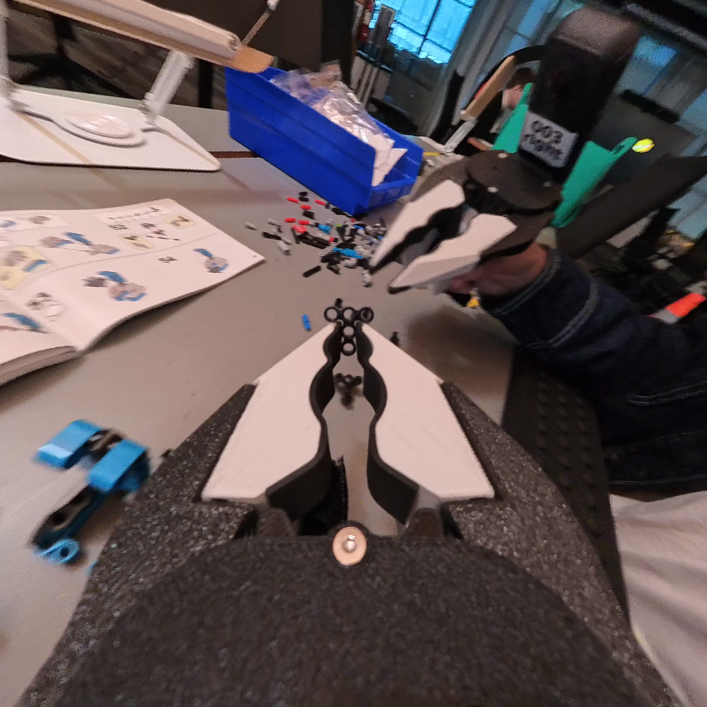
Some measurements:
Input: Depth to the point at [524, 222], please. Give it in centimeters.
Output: about 21.4 cm
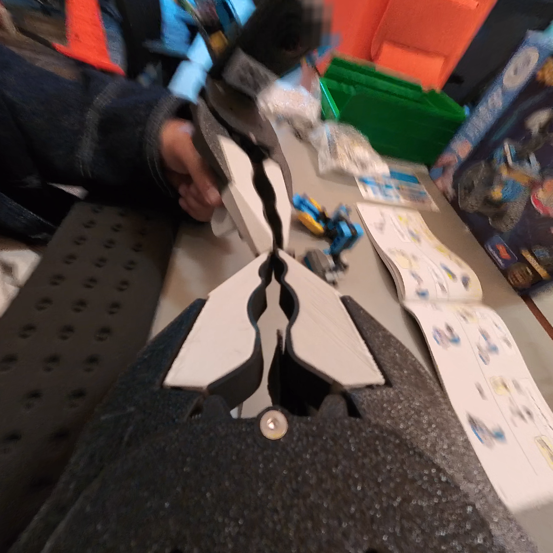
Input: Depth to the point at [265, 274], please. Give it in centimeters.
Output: about 11.9 cm
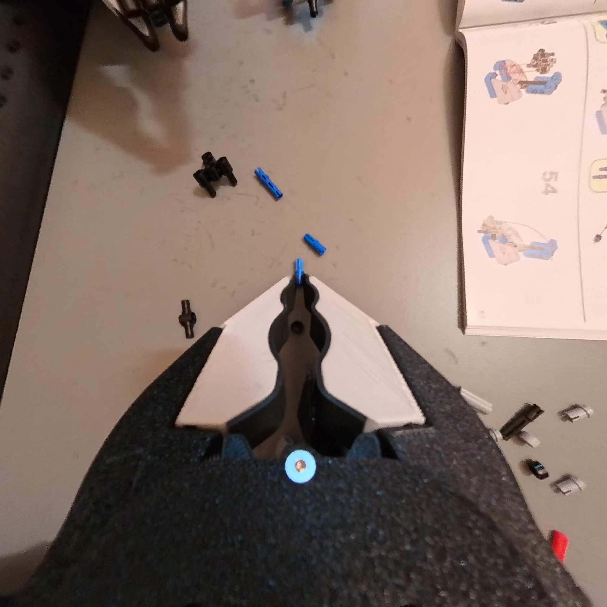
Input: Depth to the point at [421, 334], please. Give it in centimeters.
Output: about 14.2 cm
